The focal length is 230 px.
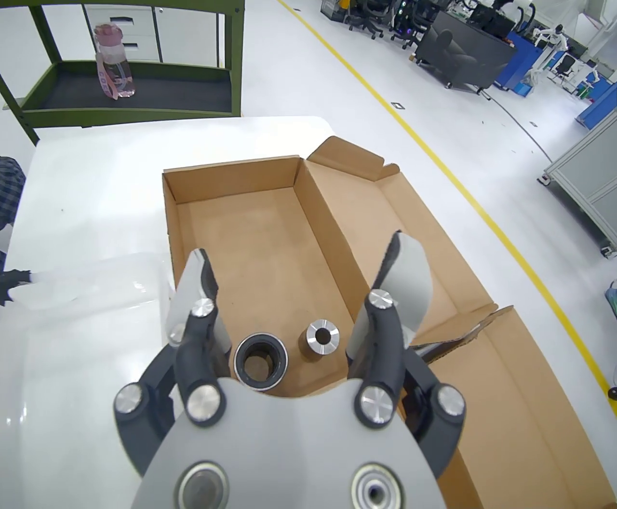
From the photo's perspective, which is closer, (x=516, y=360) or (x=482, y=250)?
(x=516, y=360)

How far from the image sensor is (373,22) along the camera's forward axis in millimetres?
3052

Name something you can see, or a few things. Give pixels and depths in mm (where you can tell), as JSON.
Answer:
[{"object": "smaller silver sleeve", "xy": [322, 337], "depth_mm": 263}, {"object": "pink bottle", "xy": [111, 62], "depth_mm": 682}, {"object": "dark-lined ring bushing", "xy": [261, 362]}, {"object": "green shelf", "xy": [154, 114], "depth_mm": 678}]

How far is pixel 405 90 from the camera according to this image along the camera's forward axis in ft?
7.072

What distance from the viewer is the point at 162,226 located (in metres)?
0.346

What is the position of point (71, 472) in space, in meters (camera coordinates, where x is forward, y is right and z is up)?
(0.192, -0.228, -0.227)

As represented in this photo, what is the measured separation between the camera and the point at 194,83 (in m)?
0.867

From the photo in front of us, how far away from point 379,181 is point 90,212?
0.518 m

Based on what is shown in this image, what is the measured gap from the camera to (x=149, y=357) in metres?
0.259

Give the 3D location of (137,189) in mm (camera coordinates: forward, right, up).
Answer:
(370, -269, 91)

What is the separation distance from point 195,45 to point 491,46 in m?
2.808

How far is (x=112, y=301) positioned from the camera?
278 mm

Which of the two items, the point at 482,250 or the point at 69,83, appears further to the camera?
the point at 482,250

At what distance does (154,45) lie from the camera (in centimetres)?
135.9

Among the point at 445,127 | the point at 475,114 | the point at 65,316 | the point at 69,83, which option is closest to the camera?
the point at 65,316

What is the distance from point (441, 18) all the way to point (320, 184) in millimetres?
3302

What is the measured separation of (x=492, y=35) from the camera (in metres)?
2.109

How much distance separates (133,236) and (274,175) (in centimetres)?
23.2
